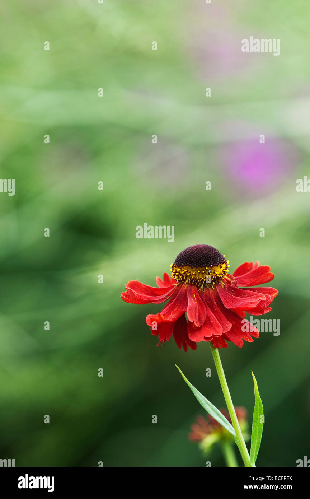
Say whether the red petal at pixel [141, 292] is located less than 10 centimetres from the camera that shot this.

no

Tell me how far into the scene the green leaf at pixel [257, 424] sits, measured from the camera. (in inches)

7.7 inches, roughly.

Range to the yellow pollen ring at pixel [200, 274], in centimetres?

Approximately 22.5 centimetres.

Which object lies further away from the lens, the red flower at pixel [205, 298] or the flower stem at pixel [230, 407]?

Farther: the red flower

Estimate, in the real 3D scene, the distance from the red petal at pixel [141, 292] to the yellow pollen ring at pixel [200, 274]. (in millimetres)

It comes to 23 millimetres.

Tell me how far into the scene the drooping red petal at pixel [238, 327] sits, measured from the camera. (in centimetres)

The depth is 21.2 centimetres.

